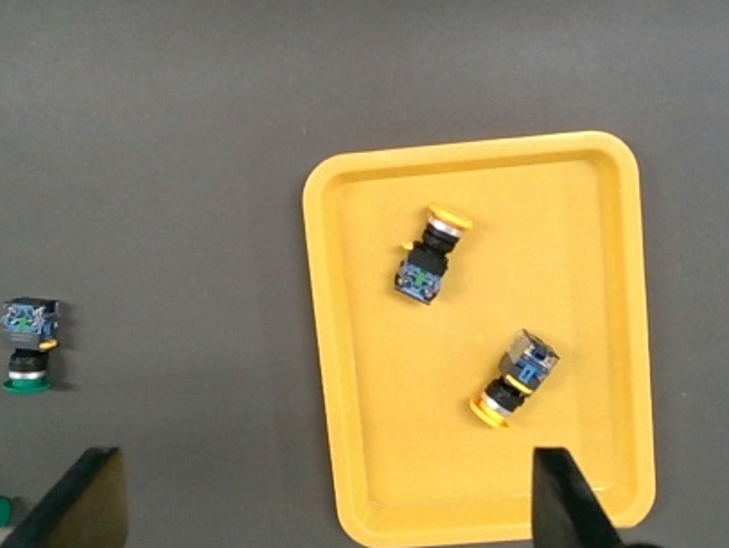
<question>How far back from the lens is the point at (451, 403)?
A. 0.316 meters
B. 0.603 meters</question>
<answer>B</answer>
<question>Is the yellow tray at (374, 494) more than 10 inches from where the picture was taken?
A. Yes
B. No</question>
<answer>A</answer>
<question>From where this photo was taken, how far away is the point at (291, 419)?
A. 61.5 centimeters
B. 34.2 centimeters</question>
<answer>A</answer>
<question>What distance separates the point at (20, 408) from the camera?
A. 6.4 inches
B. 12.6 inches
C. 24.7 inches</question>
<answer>C</answer>
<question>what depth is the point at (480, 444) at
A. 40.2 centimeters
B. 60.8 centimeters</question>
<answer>B</answer>
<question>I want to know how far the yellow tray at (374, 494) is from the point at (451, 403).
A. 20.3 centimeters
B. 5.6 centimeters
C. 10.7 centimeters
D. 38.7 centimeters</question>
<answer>C</answer>
